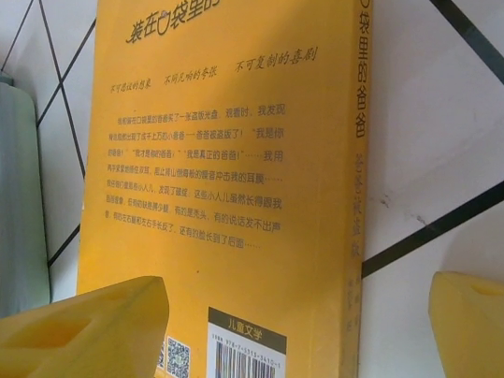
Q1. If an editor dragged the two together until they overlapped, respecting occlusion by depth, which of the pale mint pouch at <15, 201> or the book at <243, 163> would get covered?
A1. the pale mint pouch

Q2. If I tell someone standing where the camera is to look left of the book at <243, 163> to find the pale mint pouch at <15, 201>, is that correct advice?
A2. yes

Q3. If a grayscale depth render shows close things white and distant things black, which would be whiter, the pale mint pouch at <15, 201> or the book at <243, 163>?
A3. the book

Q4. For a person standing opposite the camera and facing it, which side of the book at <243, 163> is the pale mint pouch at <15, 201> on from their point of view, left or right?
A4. right

